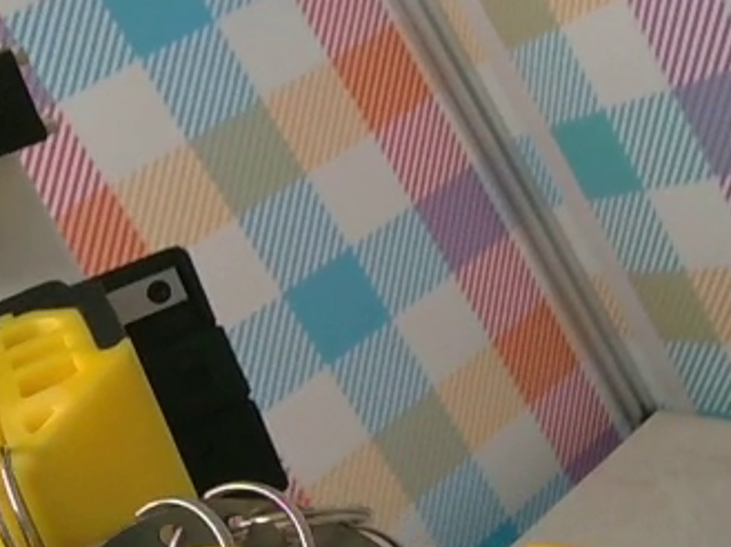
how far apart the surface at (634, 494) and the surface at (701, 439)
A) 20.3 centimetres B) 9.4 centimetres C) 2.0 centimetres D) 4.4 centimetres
B
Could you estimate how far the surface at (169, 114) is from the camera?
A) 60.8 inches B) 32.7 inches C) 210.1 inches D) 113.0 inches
B
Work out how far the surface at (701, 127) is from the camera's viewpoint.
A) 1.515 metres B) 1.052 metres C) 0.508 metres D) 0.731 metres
D
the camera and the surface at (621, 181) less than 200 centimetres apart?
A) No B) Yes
B
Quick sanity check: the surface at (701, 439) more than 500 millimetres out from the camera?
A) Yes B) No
A
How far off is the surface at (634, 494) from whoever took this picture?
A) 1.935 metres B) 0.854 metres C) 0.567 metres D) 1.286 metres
B
